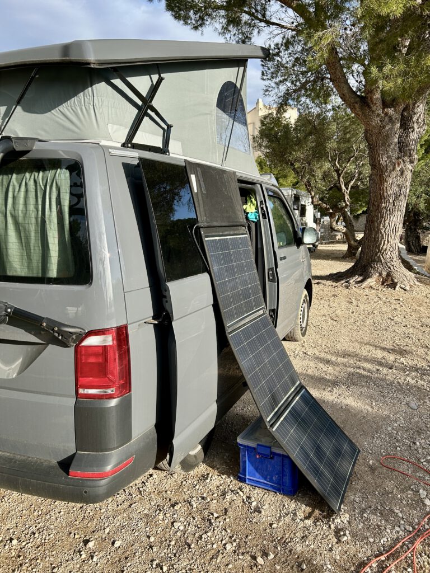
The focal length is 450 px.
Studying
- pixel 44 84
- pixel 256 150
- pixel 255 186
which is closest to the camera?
pixel 44 84

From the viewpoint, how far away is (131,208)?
2.35 meters

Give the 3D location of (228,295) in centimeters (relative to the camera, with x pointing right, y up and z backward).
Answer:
(9, -6, -297)

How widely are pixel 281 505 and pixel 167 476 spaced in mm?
814

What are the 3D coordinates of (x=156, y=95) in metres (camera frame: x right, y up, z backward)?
(-0.40, 1.30, -3.07)

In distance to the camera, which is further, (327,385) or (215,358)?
(327,385)

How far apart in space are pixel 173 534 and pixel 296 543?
0.71 meters

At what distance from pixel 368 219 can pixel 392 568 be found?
9.22 metres

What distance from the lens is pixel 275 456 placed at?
293 centimetres

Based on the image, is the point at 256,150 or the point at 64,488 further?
the point at 256,150

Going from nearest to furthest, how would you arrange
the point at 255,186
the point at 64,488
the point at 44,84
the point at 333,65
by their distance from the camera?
1. the point at 64,488
2. the point at 44,84
3. the point at 255,186
4. the point at 333,65

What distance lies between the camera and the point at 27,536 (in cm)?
254

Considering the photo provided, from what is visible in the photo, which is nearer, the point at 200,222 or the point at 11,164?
the point at 11,164

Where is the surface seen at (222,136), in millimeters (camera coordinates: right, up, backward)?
(67, 1333, -4000)

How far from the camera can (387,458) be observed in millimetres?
3402

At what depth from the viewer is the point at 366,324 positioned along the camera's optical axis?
721 centimetres

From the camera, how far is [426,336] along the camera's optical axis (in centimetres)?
656

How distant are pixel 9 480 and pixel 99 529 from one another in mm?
724

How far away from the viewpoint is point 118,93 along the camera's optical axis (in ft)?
9.14

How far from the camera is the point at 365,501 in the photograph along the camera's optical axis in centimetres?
293

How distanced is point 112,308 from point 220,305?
88 centimetres

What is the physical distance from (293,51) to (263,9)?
1.32 m

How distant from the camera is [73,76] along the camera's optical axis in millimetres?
2680
